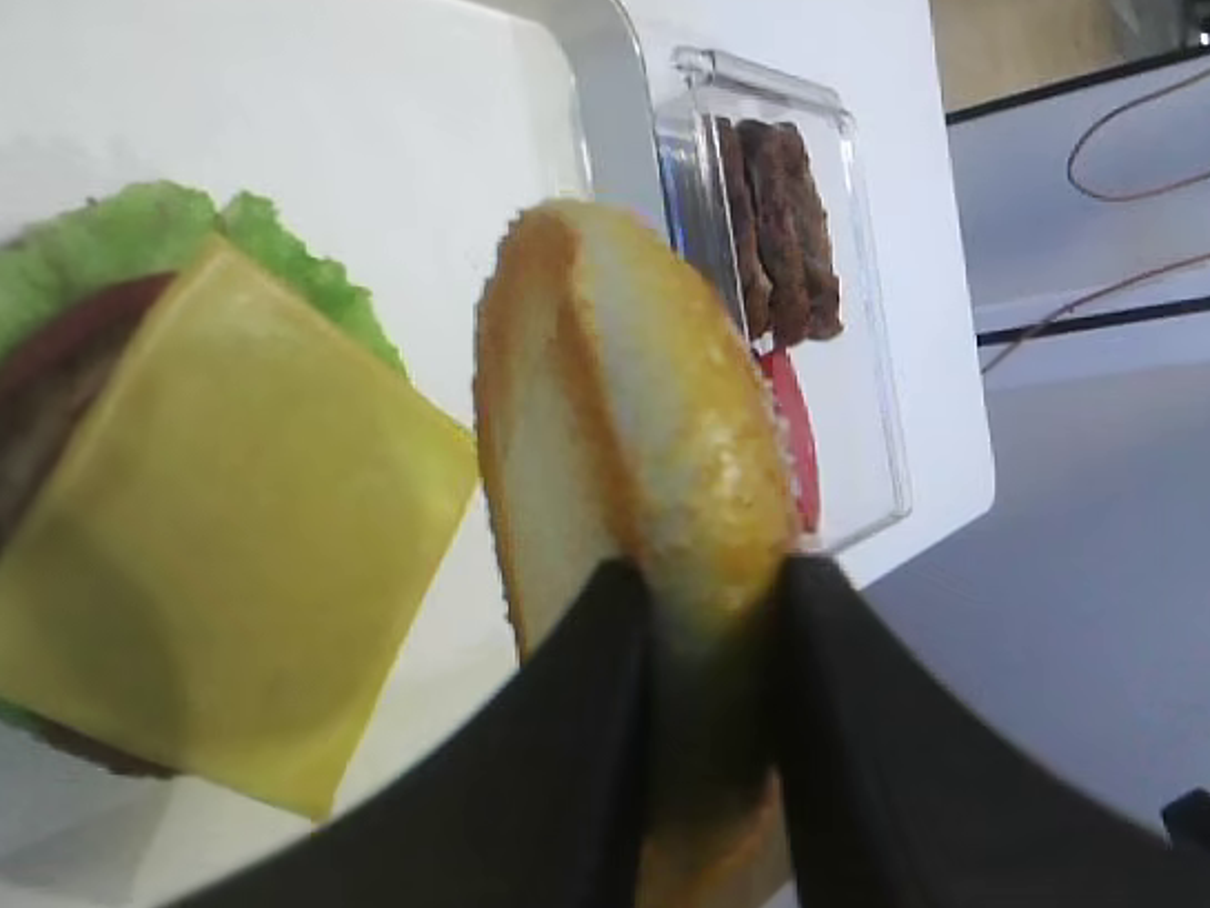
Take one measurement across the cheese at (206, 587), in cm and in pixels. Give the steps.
Actual size ≈ 9.1 cm
Edge pixels: (132, 752), (326, 323)
Apparent size = sqrt((326 - 132)^2 + (752 - 323)^2) = 471 px
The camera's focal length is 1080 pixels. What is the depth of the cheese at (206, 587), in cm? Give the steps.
Depth = focal length * actual size / apparent size = 1080 * 9.1 / 471 = 20.9 cm
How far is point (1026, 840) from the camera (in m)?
0.065
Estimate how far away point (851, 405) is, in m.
0.521
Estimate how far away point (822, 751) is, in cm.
8.8
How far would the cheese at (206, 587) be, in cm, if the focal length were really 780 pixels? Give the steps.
Depth = focal length * actual size / apparent size = 780 * 9.1 / 471 = 15.1 cm
